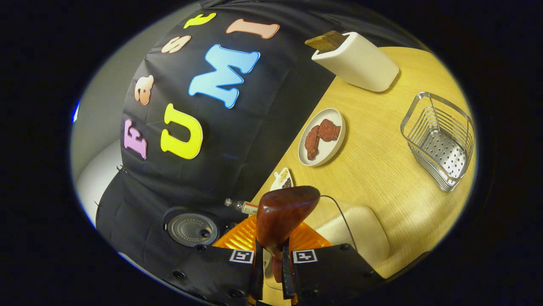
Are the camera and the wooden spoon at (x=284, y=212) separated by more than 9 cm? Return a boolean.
False
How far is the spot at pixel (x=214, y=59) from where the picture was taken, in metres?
0.460 m
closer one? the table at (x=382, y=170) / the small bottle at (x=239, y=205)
The table
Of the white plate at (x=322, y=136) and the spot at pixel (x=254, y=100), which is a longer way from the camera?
The spot at pixel (x=254, y=100)
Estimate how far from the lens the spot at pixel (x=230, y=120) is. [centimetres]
61.4 cm
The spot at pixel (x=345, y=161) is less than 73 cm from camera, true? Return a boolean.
True
